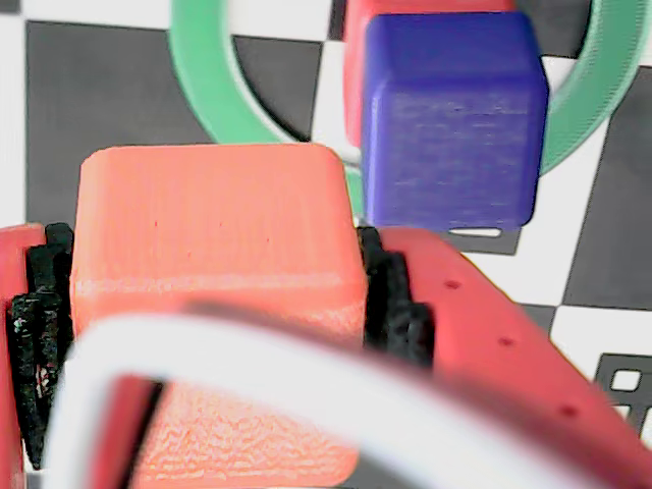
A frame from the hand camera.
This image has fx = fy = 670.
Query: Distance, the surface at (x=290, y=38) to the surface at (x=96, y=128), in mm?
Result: Around 63mm.
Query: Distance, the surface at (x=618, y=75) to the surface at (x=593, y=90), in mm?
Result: Around 9mm.
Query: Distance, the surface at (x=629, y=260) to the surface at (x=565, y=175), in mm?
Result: Around 40mm.
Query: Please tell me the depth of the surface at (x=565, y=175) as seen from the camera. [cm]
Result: Around 20.5cm.
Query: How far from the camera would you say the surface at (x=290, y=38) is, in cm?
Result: Around 18.6cm.
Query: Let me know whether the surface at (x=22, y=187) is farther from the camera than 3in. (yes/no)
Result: Yes.
